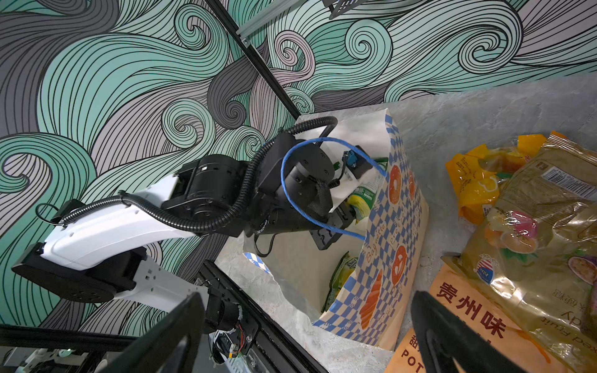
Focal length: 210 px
Comparing the point at (252, 37) and the point at (423, 53), the smaller distance from the camera belongs to the point at (423, 53).
The estimated depth of the point at (541, 173) from the camera is 31.1 cm.
The 3D distance between the point at (523, 203) and the point at (498, 261) comes to 8.8 cm.
